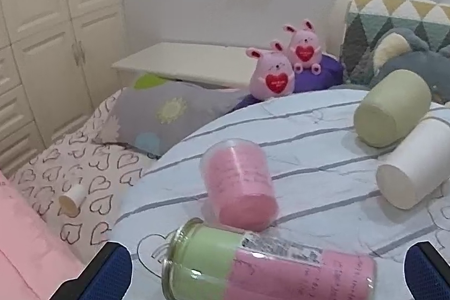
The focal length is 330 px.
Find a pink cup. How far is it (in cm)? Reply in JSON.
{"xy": [240, 184], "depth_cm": 27.8}
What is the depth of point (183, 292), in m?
0.198
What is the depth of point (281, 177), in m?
0.361
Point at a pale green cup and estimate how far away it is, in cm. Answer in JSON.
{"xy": [390, 108], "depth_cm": 37.5}
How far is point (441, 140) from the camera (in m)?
0.302
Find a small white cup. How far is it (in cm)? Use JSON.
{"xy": [72, 203], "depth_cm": 90.4}
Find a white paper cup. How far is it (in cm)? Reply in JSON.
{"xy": [421, 164], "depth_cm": 29.1}
